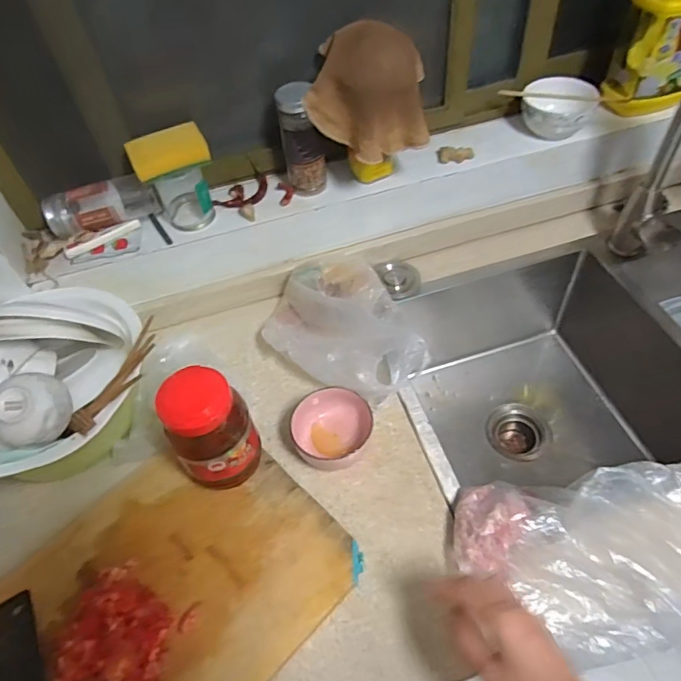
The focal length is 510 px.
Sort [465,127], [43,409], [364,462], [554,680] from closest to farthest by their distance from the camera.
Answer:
[554,680]
[43,409]
[364,462]
[465,127]

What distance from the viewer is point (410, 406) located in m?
0.712

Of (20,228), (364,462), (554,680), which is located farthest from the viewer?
(20,228)

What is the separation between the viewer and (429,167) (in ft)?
2.696

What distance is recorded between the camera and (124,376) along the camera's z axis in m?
0.625

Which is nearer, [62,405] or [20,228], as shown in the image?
[62,405]

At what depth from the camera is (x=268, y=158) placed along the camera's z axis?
79.1 centimetres

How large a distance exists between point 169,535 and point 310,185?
20.49 inches

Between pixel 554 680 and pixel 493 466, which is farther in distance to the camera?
pixel 493 466

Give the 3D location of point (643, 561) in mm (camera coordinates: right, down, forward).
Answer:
(301, 219, 509)

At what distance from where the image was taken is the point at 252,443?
605 millimetres

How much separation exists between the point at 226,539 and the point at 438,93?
728 mm

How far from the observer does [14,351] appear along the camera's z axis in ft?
2.051

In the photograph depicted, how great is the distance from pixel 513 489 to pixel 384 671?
0.247 meters

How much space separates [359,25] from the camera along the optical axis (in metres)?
0.628

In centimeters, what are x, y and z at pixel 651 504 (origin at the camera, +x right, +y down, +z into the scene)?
(33.6, 17.7, 55.3)

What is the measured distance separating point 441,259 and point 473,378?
9.60 inches

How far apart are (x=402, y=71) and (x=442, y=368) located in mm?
535

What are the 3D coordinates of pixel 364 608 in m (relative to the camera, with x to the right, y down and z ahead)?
(0.026, 0.291, 0.557)

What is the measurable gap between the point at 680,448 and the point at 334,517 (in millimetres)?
557

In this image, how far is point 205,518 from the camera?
61.6 cm

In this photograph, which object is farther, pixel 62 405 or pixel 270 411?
pixel 270 411

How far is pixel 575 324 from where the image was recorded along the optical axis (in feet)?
3.107
